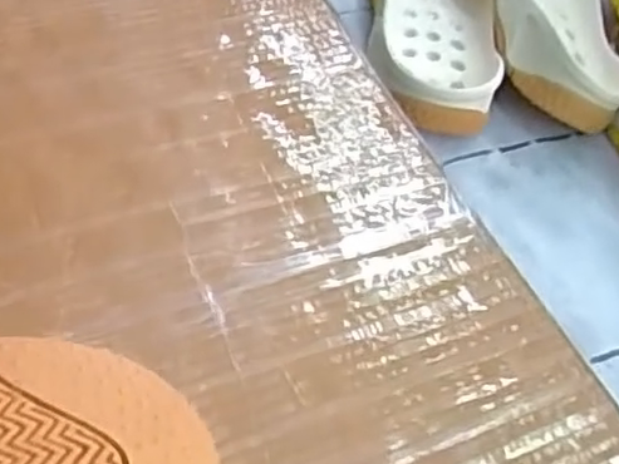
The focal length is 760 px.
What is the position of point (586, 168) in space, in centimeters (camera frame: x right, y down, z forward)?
(15.9, -4.0, 48.2)

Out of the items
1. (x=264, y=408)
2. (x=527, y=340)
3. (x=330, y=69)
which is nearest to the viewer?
(x=264, y=408)

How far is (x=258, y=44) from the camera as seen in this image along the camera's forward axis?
419 mm

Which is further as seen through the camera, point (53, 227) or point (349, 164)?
point (349, 164)

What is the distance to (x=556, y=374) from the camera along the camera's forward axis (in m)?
0.357

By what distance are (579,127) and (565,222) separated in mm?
63

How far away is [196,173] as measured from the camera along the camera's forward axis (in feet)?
1.208

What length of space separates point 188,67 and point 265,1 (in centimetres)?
7.4

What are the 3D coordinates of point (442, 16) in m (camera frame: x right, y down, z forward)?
(0.086, -0.143, 0.512)

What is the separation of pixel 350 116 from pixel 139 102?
11.1 cm

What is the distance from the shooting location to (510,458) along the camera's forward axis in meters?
0.332

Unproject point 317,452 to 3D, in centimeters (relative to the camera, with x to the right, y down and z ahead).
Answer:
(0.1, 8.4, 31.4)

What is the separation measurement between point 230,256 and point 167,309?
39 millimetres

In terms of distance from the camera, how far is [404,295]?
0.358m

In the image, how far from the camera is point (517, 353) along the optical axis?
35.7 centimetres

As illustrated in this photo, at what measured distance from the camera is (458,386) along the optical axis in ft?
1.122

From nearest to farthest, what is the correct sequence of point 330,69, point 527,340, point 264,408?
point 264,408
point 527,340
point 330,69

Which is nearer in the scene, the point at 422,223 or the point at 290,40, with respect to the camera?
the point at 422,223

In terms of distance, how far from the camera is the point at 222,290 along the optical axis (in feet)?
1.111

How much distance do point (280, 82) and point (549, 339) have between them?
17.8 centimetres

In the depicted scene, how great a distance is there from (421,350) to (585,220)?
0.539ft

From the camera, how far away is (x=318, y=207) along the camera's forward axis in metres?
0.374

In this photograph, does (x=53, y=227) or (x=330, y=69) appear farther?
(x=330, y=69)
